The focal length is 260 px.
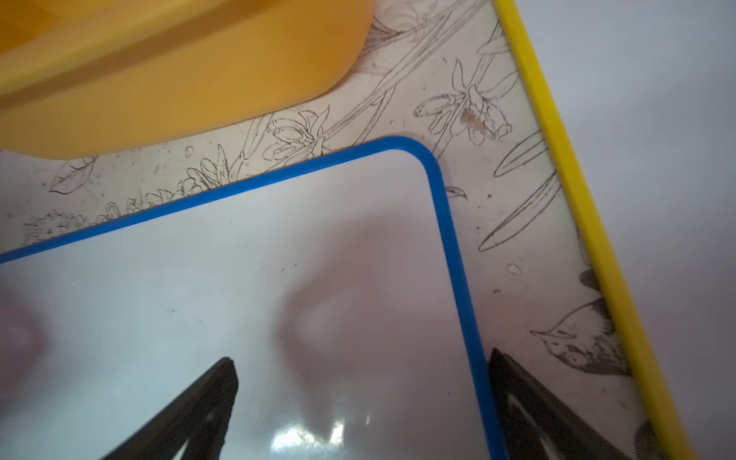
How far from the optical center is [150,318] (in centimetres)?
14.0

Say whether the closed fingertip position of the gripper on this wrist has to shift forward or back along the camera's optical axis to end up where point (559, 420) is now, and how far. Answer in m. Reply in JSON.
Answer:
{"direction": "back", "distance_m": 0.030}

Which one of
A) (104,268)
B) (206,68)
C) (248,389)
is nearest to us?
(206,68)

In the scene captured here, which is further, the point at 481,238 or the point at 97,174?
the point at 97,174

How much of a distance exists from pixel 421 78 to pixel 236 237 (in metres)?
0.117

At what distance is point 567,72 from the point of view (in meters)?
0.105

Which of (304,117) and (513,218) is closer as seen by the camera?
(513,218)

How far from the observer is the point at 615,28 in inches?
4.06

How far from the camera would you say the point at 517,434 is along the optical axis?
8.2cm

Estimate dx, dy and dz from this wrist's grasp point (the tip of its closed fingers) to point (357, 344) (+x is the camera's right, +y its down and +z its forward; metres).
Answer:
(-0.002, -0.003, 0.016)

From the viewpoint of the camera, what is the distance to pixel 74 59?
2.83 inches

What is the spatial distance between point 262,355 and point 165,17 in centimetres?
11.9

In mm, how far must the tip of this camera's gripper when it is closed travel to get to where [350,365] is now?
18

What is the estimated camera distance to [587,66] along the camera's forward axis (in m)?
0.104

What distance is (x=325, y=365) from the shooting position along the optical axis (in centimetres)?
11.4

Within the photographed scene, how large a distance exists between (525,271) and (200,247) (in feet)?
0.506

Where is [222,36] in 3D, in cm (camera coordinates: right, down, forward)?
(-4.3, -5.4, 7.9)

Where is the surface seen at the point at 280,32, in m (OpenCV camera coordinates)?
(-0.026, -0.058, 0.084)

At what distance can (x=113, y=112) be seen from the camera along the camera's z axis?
0.366ft

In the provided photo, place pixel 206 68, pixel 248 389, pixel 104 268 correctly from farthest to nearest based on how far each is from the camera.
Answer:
pixel 104 268, pixel 248 389, pixel 206 68

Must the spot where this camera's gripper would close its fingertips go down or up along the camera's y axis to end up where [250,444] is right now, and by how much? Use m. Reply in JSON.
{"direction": "down", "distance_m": 0.042}

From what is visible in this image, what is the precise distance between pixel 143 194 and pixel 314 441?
0.156 meters

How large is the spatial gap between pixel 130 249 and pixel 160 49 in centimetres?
11.9

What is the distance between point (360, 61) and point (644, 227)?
0.133m

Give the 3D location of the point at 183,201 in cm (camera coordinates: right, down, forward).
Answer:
(-10.0, -1.3, 14.5)

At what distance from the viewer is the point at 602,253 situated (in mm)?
92
